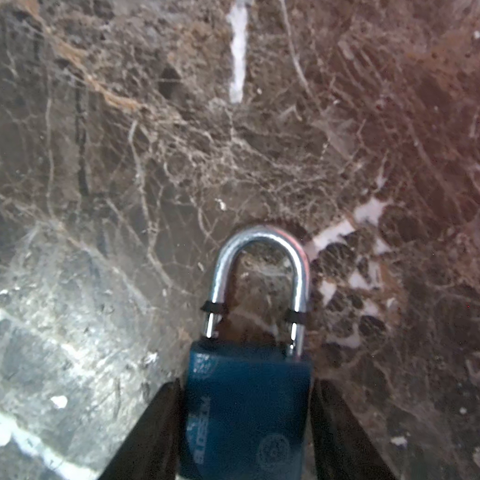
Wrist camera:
From the end effector fingertips to the padlock at 247,417 it is 0.7 cm.
